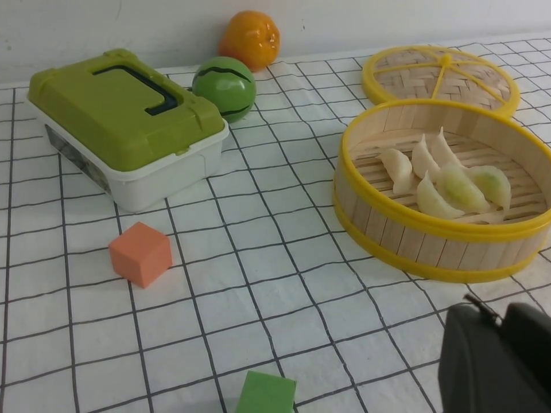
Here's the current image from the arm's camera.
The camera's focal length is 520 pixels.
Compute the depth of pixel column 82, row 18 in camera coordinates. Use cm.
Estimated at 67cm.
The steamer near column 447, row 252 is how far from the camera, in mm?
I'd say 451mm.
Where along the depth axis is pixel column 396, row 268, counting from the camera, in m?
0.49m, roughly.
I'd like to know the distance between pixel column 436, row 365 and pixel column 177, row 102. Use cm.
Estimated: 34cm.
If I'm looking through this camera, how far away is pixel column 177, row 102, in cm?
It's about 51cm away.
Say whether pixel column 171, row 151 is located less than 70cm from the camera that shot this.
Yep.
